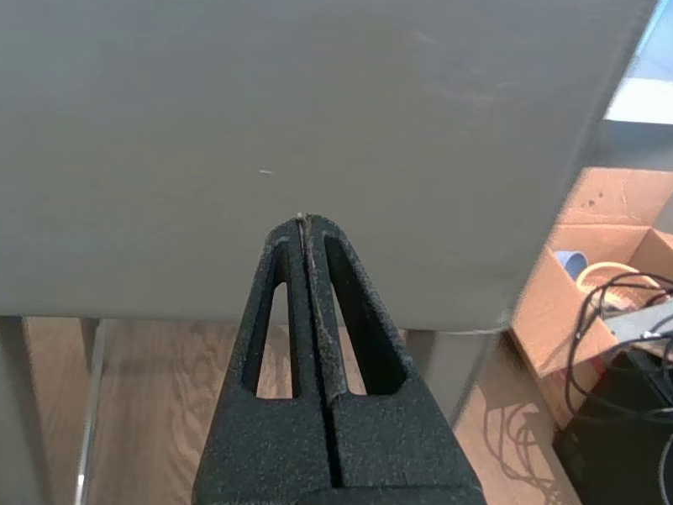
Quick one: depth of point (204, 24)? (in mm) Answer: Its depth is about 219 mm.
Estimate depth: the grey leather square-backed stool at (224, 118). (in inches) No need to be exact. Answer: The camera is 10 in from the grey leather square-backed stool at (224, 118).
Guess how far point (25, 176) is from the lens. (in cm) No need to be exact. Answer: Maybe 24 cm.
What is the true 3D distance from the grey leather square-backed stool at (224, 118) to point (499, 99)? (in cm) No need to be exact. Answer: Just about 13 cm.
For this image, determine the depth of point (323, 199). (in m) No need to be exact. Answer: 0.29 m from the camera.
